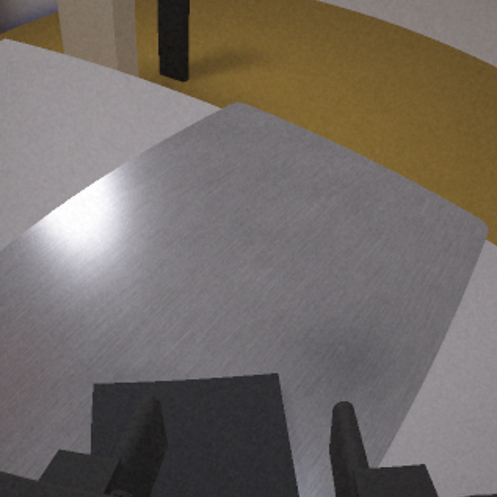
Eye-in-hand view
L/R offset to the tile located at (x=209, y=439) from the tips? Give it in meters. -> 0.020 meters to the left.
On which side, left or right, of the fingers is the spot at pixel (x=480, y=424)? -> Right.
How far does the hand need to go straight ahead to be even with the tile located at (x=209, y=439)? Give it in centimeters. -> 3.6 centimeters.
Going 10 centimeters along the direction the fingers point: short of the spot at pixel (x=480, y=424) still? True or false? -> False.
